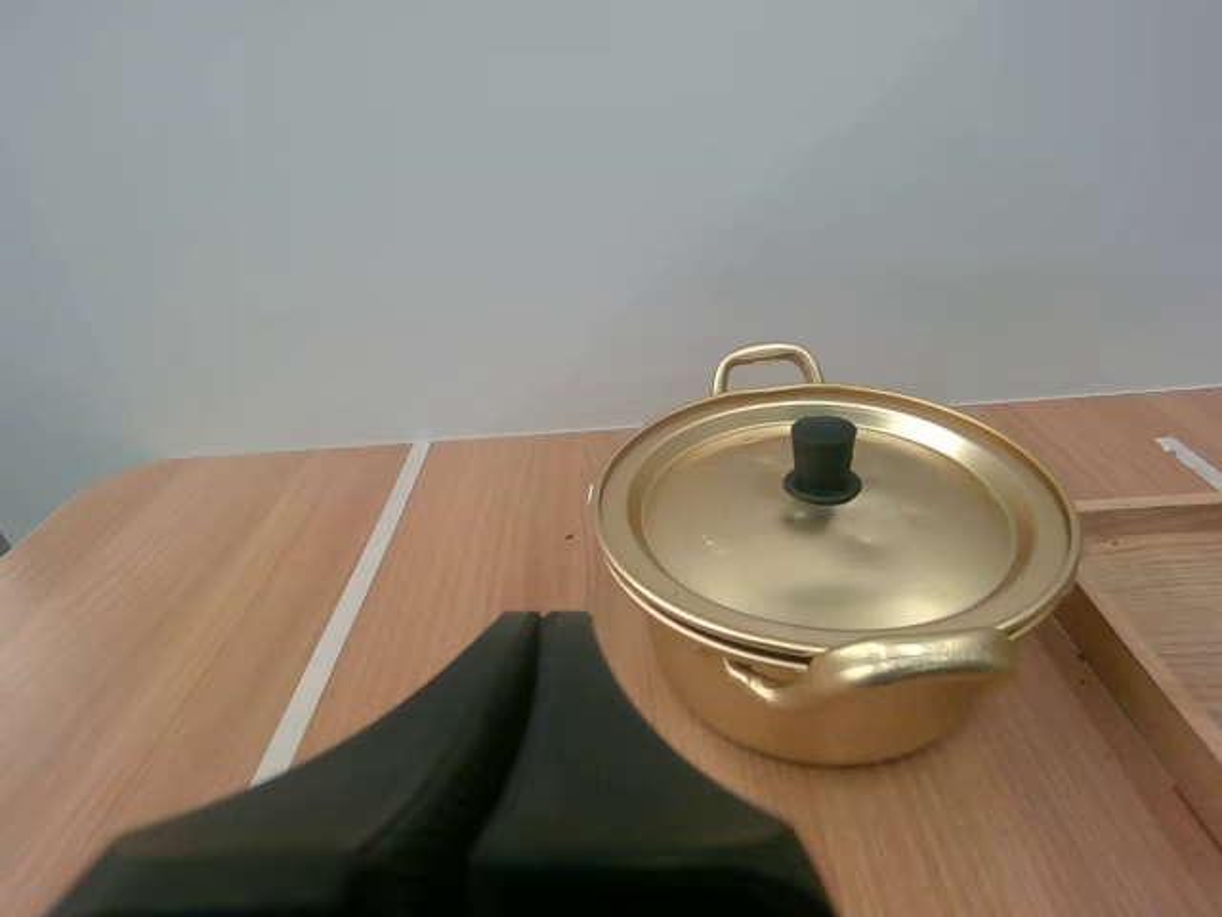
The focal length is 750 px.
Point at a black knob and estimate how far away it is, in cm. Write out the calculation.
Pixel: (821, 461)
Endpoints: (821, 415), (821, 505)
Size in the image = 505 - 415 = 90 px
Actual size: about 3.3 cm
Distance from the camera = focal length * actual size / size in the image = 750 * 3.3 / 90 = 27.5 cm
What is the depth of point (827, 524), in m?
0.253
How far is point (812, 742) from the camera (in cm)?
24.3
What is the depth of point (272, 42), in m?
0.367
